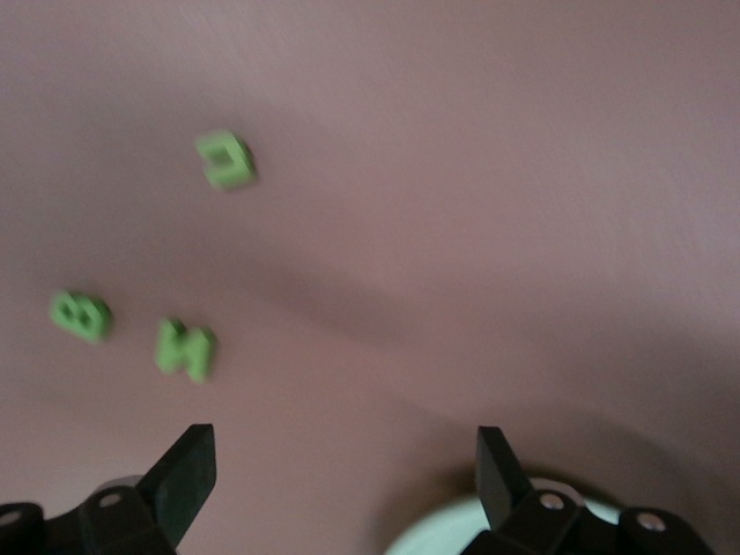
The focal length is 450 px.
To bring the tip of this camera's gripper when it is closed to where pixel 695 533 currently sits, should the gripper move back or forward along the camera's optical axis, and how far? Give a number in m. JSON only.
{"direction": "back", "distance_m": 0.071}

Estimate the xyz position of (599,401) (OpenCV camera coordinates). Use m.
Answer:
(0.125, 0.066, 0.246)

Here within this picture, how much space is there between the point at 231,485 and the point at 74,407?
4.66 inches

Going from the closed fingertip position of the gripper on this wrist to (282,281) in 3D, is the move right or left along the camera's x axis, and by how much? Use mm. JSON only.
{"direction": "left", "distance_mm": 42}

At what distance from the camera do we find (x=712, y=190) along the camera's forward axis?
0.701 feet

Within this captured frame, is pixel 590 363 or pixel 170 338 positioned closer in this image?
pixel 590 363

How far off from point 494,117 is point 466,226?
0.06 meters

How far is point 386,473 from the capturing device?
275mm

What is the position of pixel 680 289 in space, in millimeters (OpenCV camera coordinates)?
(156, 4, 226)

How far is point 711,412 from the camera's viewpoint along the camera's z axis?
0.24 meters

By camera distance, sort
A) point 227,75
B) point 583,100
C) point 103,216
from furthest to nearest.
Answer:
point 103,216 > point 227,75 > point 583,100

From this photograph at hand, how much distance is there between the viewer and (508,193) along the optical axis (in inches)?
8.95

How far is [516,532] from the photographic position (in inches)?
3.58

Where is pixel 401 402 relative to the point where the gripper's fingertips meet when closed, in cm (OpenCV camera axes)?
(2.7, 0.8, 9.9)

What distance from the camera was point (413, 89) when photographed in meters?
0.22

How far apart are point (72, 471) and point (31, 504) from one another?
260 millimetres

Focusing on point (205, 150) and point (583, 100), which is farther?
point (205, 150)

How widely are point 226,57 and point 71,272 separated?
162 millimetres

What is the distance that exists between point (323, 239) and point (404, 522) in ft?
0.61

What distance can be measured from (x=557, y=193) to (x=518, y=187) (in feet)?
0.06

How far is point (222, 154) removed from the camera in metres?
0.24

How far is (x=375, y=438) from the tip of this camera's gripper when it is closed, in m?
0.11

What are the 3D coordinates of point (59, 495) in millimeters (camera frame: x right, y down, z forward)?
(-225, 153, 319)

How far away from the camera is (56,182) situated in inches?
10.31

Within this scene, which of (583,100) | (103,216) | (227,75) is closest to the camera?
(583,100)

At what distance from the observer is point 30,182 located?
0.867 feet
